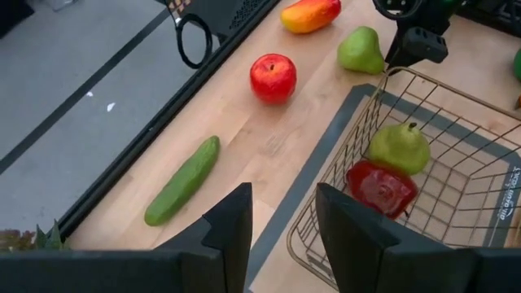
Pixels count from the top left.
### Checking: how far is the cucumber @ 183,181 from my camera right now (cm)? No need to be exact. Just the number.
39

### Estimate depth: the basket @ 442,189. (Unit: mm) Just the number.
400

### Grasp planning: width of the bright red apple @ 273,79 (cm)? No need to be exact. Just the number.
7

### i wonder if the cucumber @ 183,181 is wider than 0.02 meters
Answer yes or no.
Yes.

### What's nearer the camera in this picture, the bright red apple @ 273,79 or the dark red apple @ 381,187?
dark red apple

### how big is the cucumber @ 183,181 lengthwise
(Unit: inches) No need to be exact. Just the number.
6

